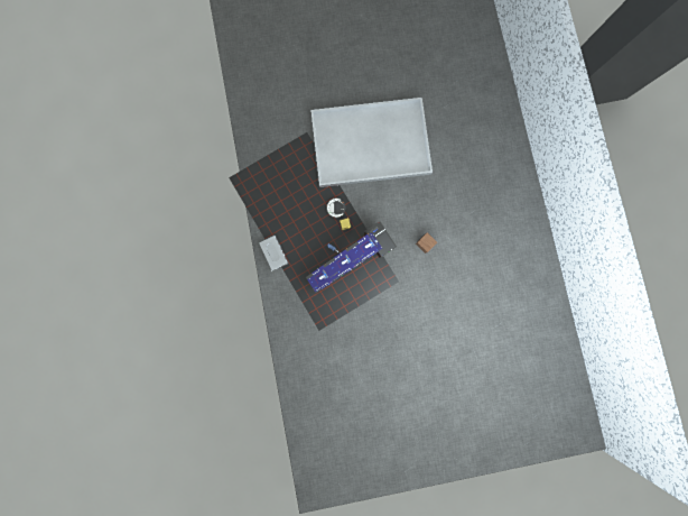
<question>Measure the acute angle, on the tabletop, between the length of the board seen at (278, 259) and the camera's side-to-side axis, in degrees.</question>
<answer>64 deg</answer>
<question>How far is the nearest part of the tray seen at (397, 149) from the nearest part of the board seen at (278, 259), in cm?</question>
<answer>18.1cm</answer>
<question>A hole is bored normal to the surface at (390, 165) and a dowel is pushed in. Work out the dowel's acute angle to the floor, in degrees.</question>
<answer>90 deg</answer>
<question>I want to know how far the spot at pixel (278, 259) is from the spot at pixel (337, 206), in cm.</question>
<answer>21.5cm</answer>
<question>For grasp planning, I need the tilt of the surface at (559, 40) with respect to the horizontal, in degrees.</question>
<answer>90 deg</answer>
